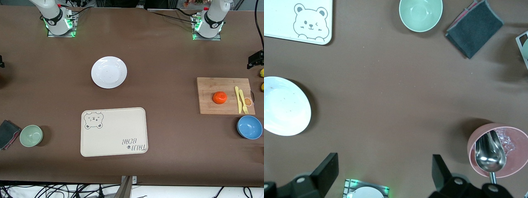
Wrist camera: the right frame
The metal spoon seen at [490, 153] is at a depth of 55.4 cm.
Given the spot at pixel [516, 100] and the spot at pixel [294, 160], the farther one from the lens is the spot at pixel [294, 160].
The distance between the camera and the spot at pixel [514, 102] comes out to 56.0 cm.
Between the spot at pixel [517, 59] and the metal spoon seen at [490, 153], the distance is 33.0 cm.
